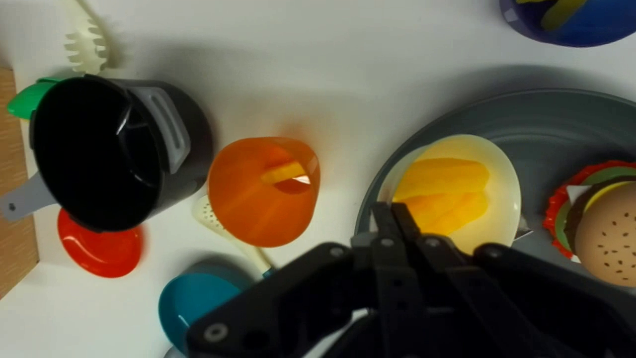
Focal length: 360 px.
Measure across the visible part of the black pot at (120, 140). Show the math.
Actual span: about 12.8 cm
Edge pixels: (45, 183), (192, 100)
Span in the image = sqrt((192 - 45)^2 + (183 - 100)^2) = 169 px
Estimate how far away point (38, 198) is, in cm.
30.2
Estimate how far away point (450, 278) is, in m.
0.100
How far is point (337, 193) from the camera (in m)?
0.323
